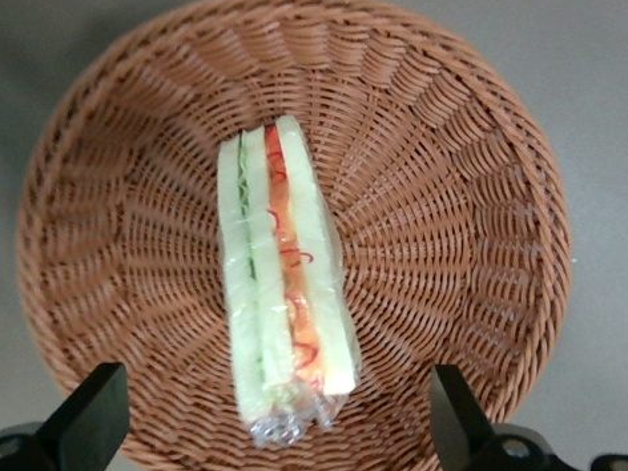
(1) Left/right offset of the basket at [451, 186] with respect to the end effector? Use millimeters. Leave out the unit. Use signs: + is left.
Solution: -90
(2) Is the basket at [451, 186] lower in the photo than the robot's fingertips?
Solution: no
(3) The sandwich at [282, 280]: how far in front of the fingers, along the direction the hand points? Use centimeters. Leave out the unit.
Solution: 6
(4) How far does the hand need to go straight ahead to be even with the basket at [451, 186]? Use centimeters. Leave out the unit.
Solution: 15
